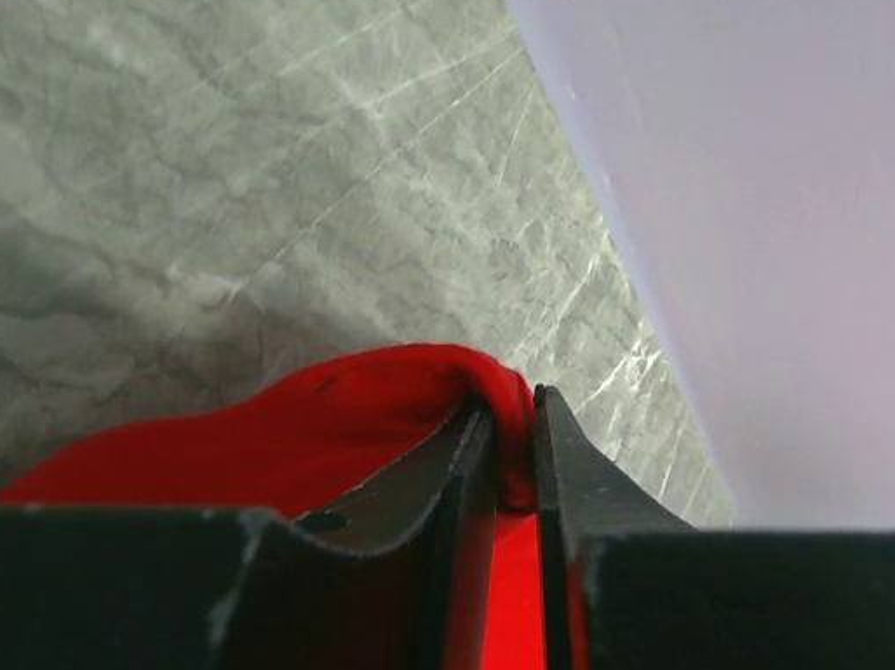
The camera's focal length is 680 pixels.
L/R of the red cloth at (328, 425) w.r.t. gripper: left
